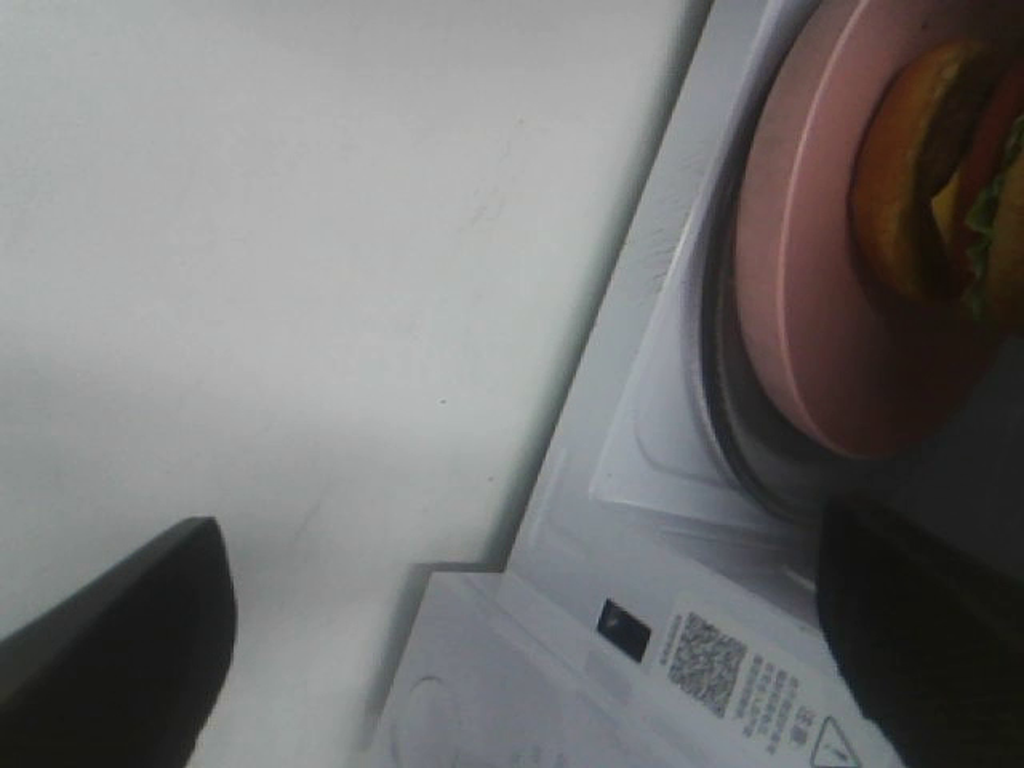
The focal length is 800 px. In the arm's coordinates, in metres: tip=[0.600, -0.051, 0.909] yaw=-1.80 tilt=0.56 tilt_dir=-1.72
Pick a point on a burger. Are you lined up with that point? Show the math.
Burger: at (936, 196)
Where the gripper would land: (229, 313)
Offset right in the picture ~ 0.234 m
Offset up in the picture ~ 0.032 m
Picture right, in the arm's axes = (cos(yaw), sin(yaw)) = (cos(-1.80), sin(-1.80)) = (-0.227, -0.974)
Picture up, in the arm's axes = (-sin(yaw), cos(yaw)) = (0.974, -0.227)
Move = offset right * picture right + offset up * picture up = 0.234 * (-0.227, -0.974) + 0.032 * (0.974, -0.227) = (-0.022, -0.235) m
Target = tip + move = (0.600, -0.051) + (-0.022, -0.235) = (0.578, -0.286) m
Length of the move = sqrt((-0.022)**2 + (-0.235)**2) = 0.236 m
Lined up (within 0.02 m)? 0.236 >= 0.02, so no
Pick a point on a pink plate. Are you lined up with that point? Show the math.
Pink plate: at (866, 368)
Where the gripper would land: (229, 313)
Offset right in the picture ~ 0.243 m
Offset up in the picture ~ -0.043 m
Picture right, in the arm's axes = (cos(yaw), sin(yaw)) = (cos(-1.80), sin(-1.80)) = (-0.227, -0.974)
Picture up, in the arm's axes = (-sin(yaw), cos(yaw)) = (0.974, -0.227)
Move = offset right * picture right + offset up * picture up = 0.243 * (-0.227, -0.974) + (-0.043) * (0.974, -0.227) = (-0.097, -0.227) m
Target = tip + move = (0.600, -0.051) + (-0.097, -0.227) = (0.503, -0.278) m
Length of the move = sqrt((-0.097)**2 + (-0.227)**2) = 0.247 m
Lined up (within 0.02 m)? 0.247 >= 0.02, so no
